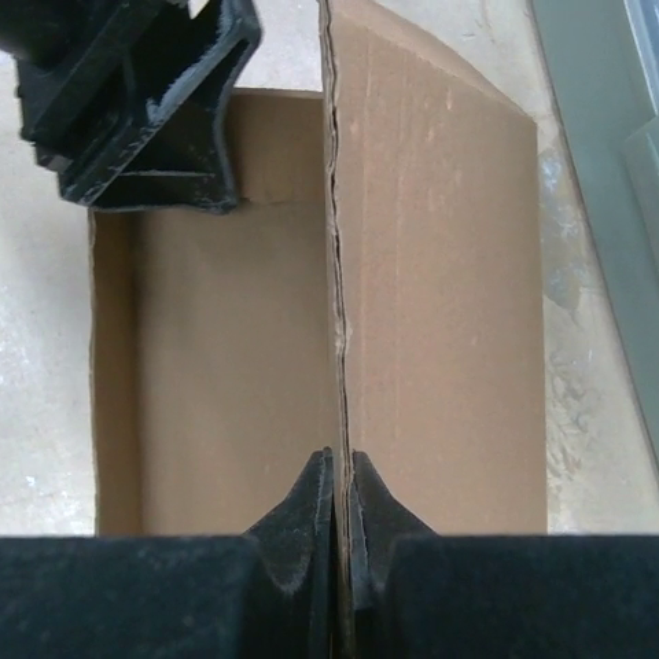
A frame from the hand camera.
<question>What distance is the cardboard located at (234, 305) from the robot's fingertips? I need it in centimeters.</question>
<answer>19.6</answer>
